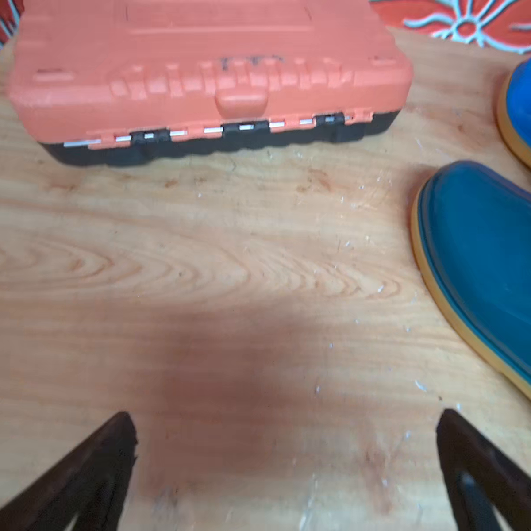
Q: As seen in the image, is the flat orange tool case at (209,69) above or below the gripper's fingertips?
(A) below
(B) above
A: B
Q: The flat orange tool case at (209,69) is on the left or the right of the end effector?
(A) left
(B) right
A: A
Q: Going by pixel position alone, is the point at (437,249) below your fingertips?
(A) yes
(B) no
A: B
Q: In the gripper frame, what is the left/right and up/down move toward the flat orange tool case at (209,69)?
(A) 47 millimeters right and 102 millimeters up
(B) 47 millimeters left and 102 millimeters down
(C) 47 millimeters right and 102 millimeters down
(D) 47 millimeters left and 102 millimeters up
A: D
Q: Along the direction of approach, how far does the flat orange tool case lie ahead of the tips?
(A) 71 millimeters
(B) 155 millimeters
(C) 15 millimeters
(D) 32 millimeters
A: B
